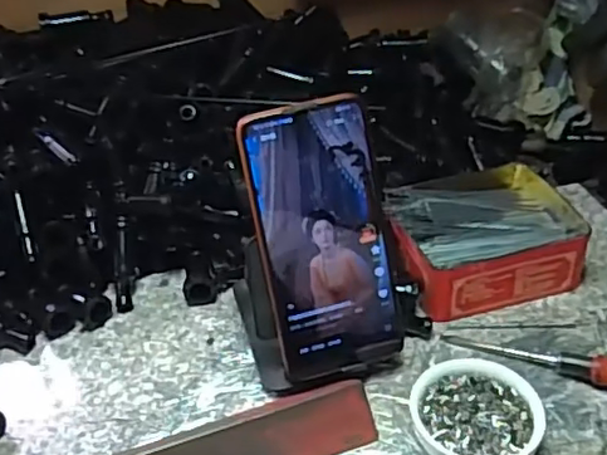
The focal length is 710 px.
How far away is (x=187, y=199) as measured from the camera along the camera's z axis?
0.526 m

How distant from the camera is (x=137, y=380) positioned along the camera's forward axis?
1.566ft

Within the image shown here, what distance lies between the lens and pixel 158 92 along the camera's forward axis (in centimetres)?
60.0

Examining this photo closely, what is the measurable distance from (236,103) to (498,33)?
1.130ft

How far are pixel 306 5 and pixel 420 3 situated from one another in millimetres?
121

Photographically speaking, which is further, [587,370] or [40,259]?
[40,259]

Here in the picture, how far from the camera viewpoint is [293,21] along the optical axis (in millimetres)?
718

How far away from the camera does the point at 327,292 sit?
43.7cm

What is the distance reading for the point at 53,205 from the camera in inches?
21.27

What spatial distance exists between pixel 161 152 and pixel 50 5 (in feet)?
0.643

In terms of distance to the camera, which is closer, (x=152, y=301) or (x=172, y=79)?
(x=152, y=301)

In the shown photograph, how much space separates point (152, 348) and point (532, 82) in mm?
490

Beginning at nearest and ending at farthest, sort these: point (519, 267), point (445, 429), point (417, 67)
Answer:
1. point (445, 429)
2. point (519, 267)
3. point (417, 67)

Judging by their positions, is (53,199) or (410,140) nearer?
(53,199)

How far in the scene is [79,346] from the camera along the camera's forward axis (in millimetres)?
507

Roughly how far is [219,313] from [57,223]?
0.135 m

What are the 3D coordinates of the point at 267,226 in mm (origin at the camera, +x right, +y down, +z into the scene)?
(-22, 0, 420)

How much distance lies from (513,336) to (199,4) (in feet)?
1.358

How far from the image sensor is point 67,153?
0.548 meters

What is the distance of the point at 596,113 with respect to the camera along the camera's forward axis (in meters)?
0.722

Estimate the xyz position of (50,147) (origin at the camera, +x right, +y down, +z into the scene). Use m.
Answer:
(-0.199, -0.063, 0.552)

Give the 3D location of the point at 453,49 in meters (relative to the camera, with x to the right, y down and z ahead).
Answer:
(0.155, -0.185, 0.751)

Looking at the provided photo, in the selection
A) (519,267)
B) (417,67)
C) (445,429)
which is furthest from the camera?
(417,67)
